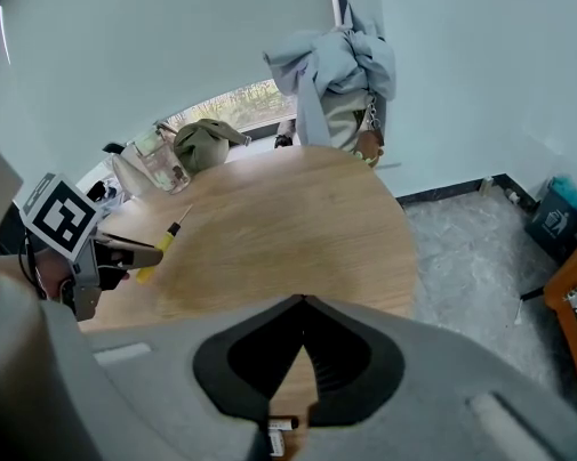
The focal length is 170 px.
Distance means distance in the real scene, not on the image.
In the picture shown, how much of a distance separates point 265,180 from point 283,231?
0.152 metres

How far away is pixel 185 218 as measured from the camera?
349mm

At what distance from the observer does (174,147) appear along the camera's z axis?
0.414 m

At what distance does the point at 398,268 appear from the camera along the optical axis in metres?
0.174

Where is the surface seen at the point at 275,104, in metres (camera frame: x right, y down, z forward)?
(-0.075, -0.623, 0.730)

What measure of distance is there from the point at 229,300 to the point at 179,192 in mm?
378

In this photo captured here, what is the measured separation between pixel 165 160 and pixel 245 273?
0.375m

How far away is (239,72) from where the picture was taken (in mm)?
488

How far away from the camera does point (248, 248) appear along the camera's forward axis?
25.4 cm

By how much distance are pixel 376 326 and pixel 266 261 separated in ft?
0.579

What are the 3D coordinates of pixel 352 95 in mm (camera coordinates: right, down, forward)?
(151, -330, 329)

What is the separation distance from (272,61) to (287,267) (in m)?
0.479

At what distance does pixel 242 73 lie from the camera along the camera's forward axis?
1.619 ft

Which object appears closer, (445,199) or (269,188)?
(269,188)

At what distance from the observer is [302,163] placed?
0.366 metres

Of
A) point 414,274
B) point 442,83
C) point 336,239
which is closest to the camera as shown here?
point 414,274

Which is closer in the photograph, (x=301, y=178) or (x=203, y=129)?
(x=301, y=178)

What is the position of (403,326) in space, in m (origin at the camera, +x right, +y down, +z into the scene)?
(0.052, 0.046, 0.065)

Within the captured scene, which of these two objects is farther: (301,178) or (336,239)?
(301,178)

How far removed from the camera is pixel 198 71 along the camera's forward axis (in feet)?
1.509

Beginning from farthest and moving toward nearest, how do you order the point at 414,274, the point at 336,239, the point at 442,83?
the point at 442,83 → the point at 336,239 → the point at 414,274

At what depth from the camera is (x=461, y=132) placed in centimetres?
42.3

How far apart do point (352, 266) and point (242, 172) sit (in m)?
0.339
